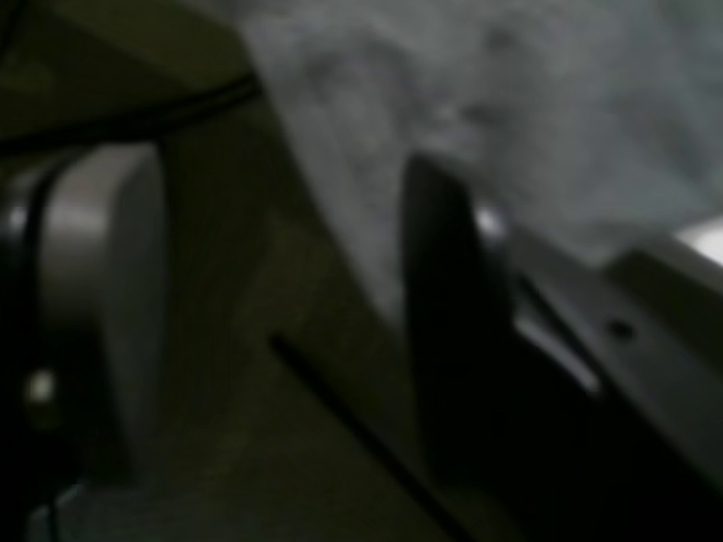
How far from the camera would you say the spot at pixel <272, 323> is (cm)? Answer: Depth: 96.1cm.
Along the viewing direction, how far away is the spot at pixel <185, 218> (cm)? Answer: Somewhere near 95.8cm.
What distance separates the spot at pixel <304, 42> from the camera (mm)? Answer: I'd say 149mm.
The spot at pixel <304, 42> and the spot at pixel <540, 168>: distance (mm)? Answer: It's about 51mm.
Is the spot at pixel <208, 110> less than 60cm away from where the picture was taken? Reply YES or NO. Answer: NO
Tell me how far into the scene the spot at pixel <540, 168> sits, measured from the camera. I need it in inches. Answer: The depth is 6.2in.
